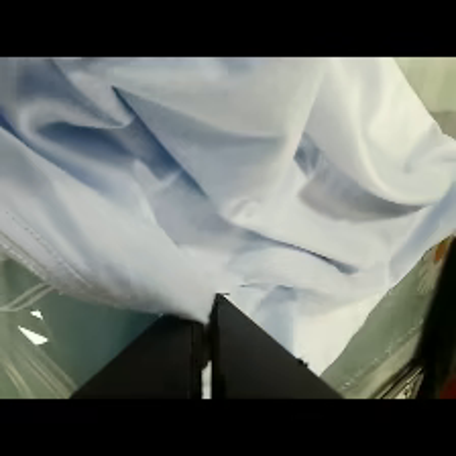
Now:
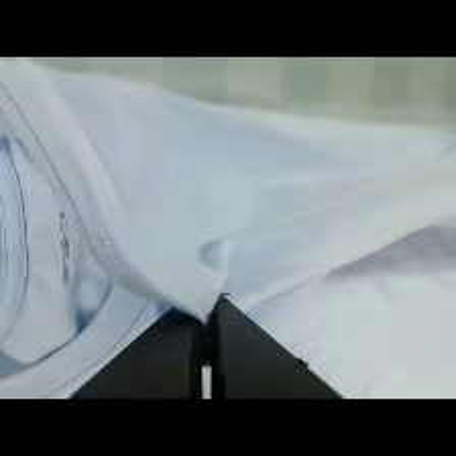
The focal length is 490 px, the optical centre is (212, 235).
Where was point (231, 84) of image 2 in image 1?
out of view
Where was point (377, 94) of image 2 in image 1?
out of view
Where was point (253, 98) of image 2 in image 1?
out of view
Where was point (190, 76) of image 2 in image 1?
out of view
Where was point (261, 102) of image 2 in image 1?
out of view
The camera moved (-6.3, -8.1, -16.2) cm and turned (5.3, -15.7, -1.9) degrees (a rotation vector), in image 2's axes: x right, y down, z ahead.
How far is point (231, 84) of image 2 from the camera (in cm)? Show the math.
Same point in image 1: out of view, so can't triangulate
Depth ~ 26.9 cm
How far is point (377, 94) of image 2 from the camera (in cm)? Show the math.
Same point in image 1: out of view, so can't triangulate
Depth ~ 33.1 cm
